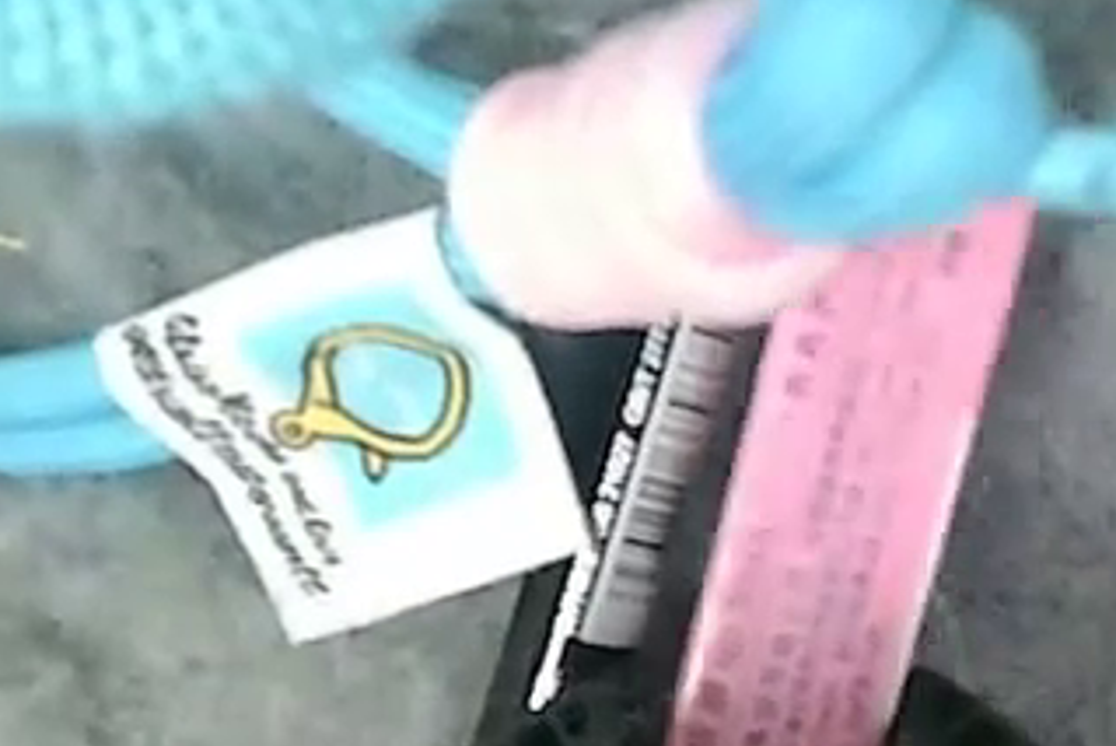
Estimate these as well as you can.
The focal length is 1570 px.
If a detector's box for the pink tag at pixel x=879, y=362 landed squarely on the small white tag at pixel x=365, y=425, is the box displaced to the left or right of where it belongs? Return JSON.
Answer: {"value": "left"}
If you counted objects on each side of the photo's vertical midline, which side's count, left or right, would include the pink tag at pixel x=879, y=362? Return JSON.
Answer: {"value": "right"}
